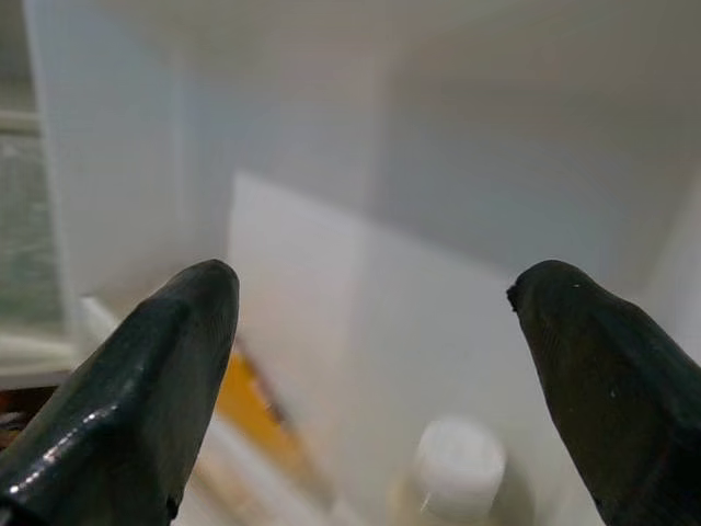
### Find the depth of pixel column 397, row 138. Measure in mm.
I'd say 221 millimetres.

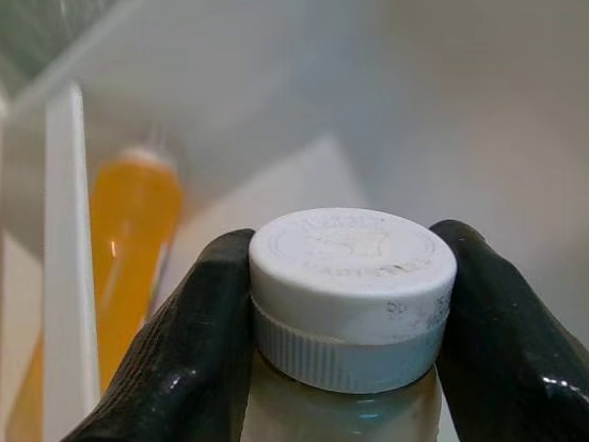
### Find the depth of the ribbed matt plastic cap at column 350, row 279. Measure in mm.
I'd say 67 millimetres.

